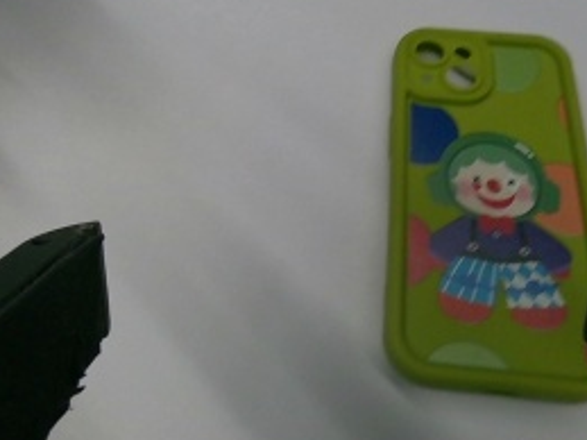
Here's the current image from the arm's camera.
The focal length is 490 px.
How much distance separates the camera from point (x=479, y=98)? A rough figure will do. 0.20 m
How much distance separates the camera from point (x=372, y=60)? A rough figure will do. 0.22 m
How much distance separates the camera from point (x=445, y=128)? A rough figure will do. 0.19 m
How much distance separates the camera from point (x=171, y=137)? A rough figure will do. 0.21 m
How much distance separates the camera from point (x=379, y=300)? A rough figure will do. 0.17 m
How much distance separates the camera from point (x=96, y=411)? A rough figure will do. 0.16 m
